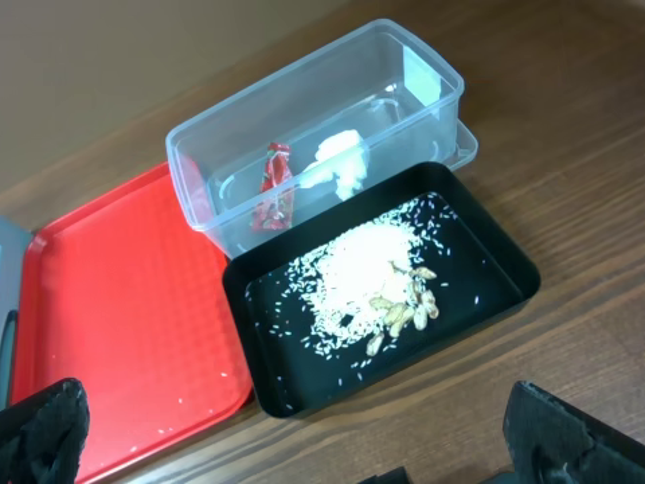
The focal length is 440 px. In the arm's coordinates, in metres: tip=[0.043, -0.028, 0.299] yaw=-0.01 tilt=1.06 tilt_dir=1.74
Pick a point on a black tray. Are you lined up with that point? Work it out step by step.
Black tray: pixel (483, 268)
Going straight down, the gripper lands: below the picture
Offset right in the picture ≈ 0.091 m
Offset up in the picture ≈ 0.193 m
Picture right, in the arm's axes = (cos(yaw), sin(yaw)) = (cos(-0.01), sin(-0.01)) = (1.000, -0.010)
Picture up, in the arm's axes = (-sin(yaw), cos(yaw)) = (0.010, 1.000)
Move = offset right · picture right + offset up · picture up = 0.091 · (1.000, -0.010) + 0.193 · (0.010, 1.000) = (0.093, 0.192) m
Goal = tip + move = (0.043, -0.028) + (0.093, 0.192) = (0.136, 0.164) m
Distance to move = √(0.093² + 0.192²) = 0.213 m
Lined up (within 0.02 m)? 0.213 ≥ 0.02, so no
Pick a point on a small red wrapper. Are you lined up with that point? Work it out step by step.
Small red wrapper: pixel (274, 210)
Going straight down, the gripper lands: below the picture
Offset right in the picture ≈ -0.102 m
Offset up in the picture ≈ 0.256 m
Picture right, in the arm's axes = (cos(yaw), sin(yaw)) = (cos(-0.01), sin(-0.01)) = (1.000, -0.010)
Picture up, in the arm's axes = (-sin(yaw), cos(yaw)) = (0.010, 1.000)
Move = offset right · picture right + offset up · picture up = -0.102 · (1.000, -0.010) + 0.256 · (0.010, 1.000) = (-0.099, 0.257) m
Goal = tip + move = (0.043, -0.028) + (-0.099, 0.257) = (-0.056, 0.229) m
Distance to move = √((-0.099)² + 0.257²) = 0.275 m
Lined up (within 0.02 m)? 0.275 ≥ 0.02, so no
